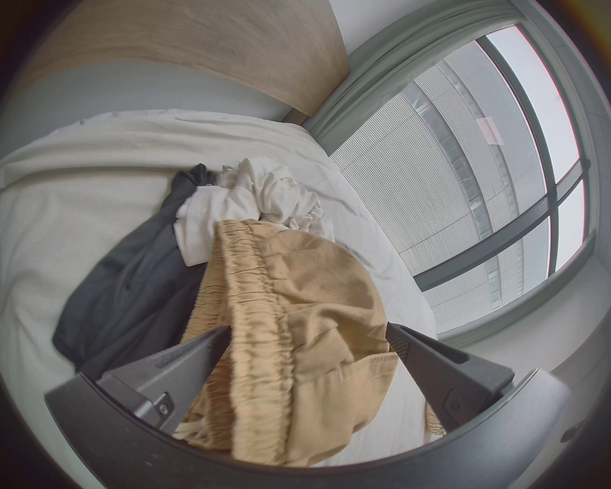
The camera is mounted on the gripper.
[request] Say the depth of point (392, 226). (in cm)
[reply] 120.1 centimeters
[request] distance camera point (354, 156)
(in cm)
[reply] 104.7 centimeters
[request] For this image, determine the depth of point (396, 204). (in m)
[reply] 1.112 meters
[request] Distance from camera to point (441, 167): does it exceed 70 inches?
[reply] no
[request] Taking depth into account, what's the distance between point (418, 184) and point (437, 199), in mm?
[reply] 193 millimeters
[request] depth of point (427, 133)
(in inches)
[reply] 31.7 inches
